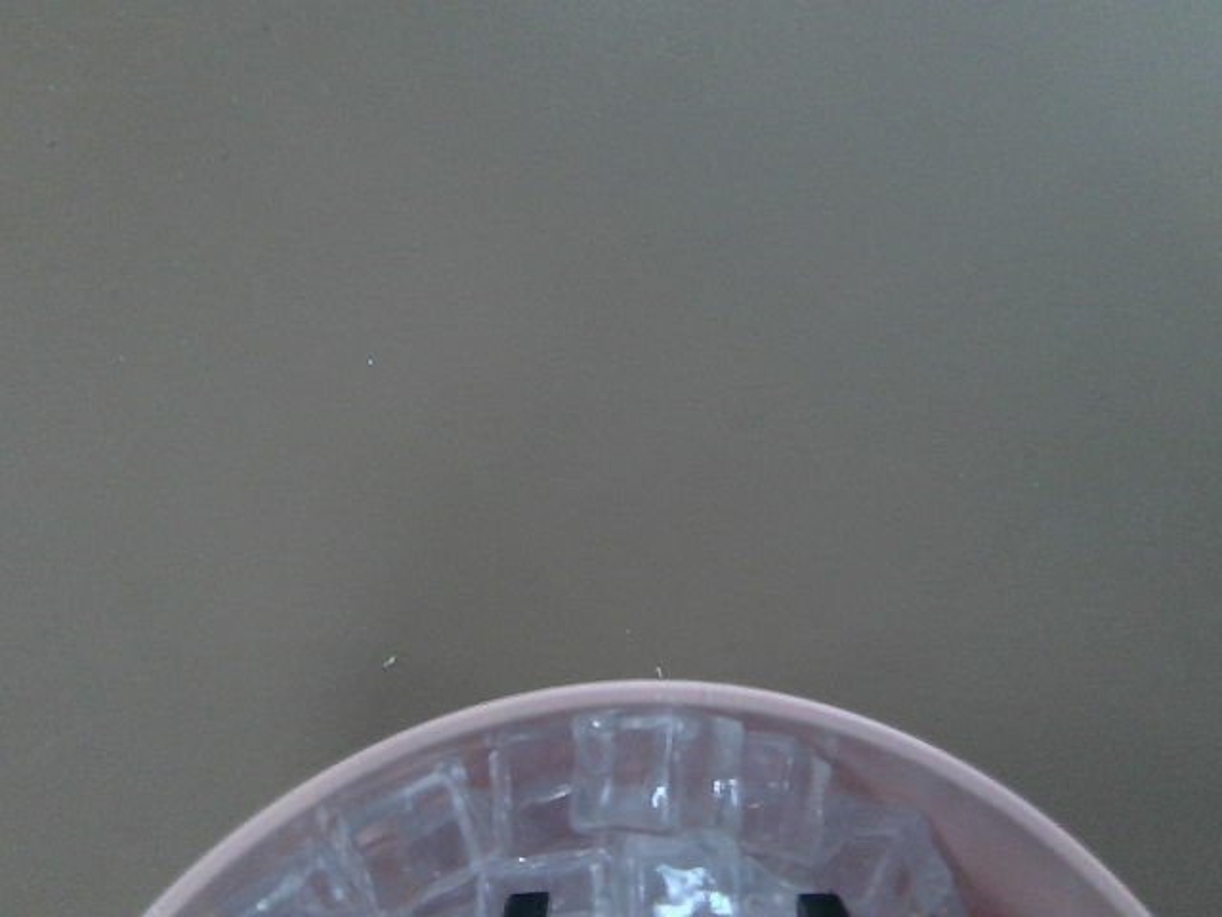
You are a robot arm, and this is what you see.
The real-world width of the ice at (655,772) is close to 2.9 cm.
